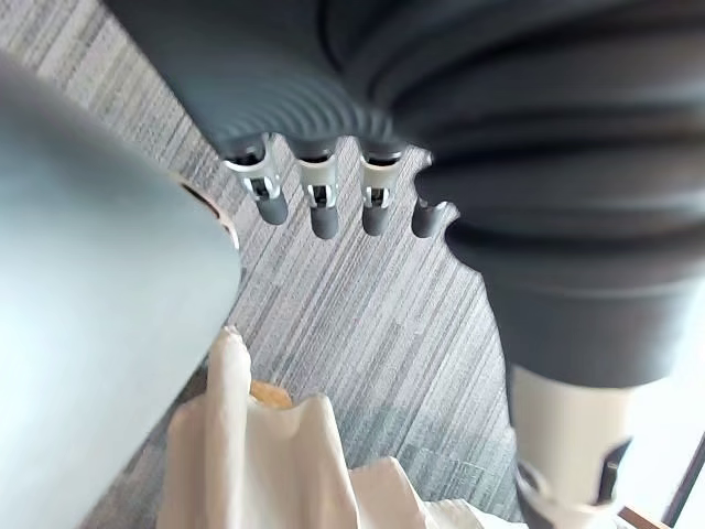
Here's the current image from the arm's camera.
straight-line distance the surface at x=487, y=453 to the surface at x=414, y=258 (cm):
59.5
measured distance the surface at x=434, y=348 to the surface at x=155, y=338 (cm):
73.5
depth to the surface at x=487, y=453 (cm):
90.4
